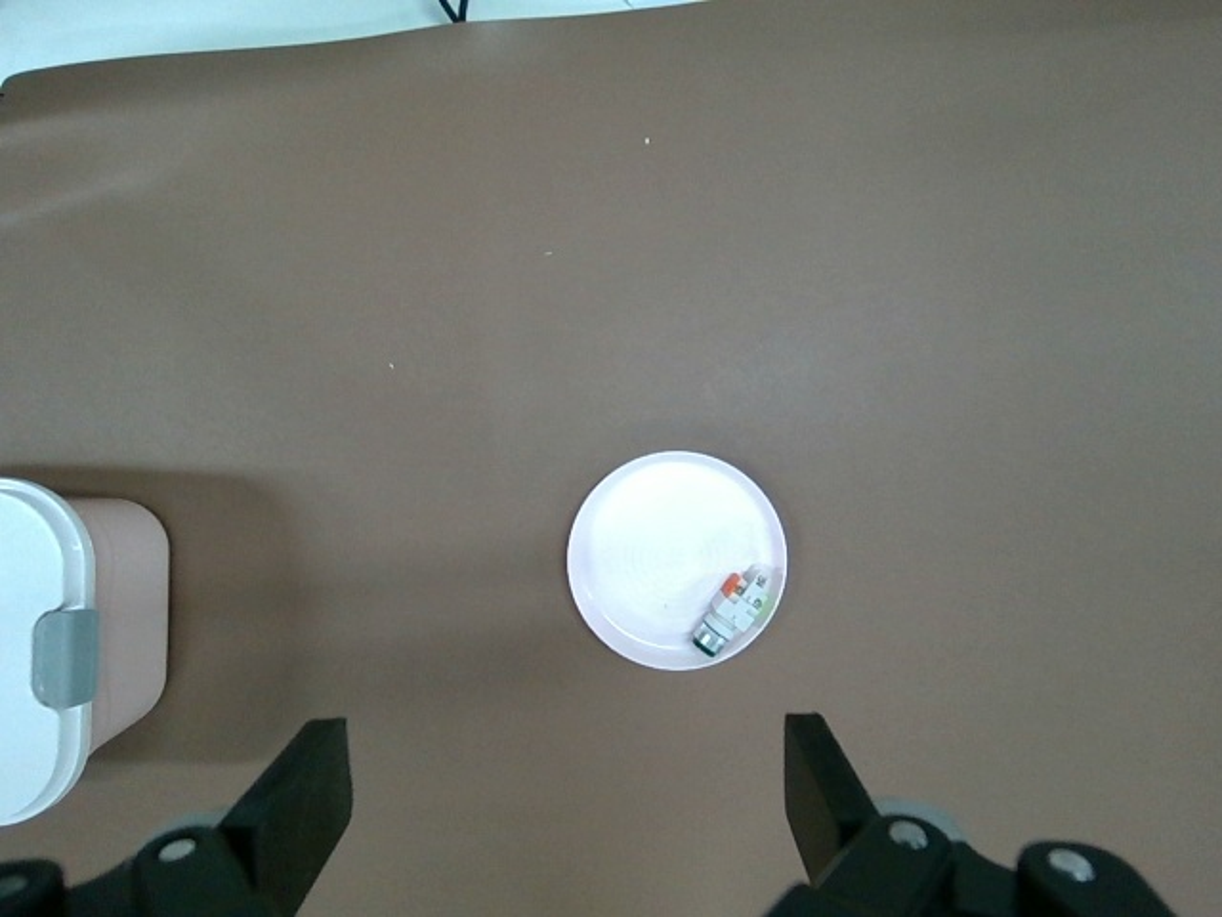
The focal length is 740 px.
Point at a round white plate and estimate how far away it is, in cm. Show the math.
Position in the image: (673, 524)
Edges: (676, 451), (676, 669)
Apparent size = 669 - 451 = 218 px
Real size ≈ 18.4 cm
Distance from the camera = focal length × real size / apparent size = 740 × 18.4 / 218 = 62.5 cm
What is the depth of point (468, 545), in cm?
64.1
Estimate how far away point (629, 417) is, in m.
0.636
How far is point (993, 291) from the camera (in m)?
0.625
